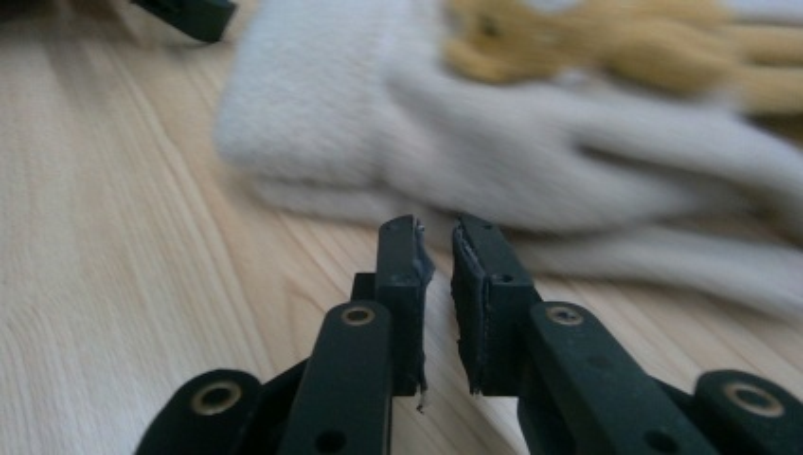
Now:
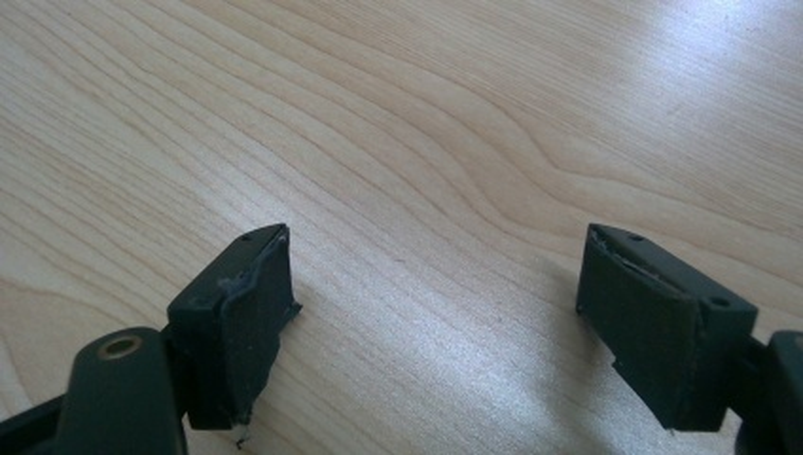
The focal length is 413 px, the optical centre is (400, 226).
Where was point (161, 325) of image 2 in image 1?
on the gripper
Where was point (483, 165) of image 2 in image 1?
out of view
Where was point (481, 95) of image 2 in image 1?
out of view
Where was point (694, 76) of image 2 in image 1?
out of view
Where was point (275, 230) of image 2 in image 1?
on the gripper
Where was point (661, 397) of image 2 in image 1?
on the gripper
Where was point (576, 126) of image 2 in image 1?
out of view
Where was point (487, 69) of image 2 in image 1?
out of view
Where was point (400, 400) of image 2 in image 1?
out of view
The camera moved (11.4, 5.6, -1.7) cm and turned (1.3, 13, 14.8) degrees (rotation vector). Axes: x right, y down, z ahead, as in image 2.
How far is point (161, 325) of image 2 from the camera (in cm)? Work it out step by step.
Same point in image 1: it moves with the camera, so can't triangulate
Estimated depth: about 10.3 cm
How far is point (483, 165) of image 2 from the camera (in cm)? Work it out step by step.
Same point in image 1: out of view, so can't triangulate
Estimated depth: about 12.9 cm
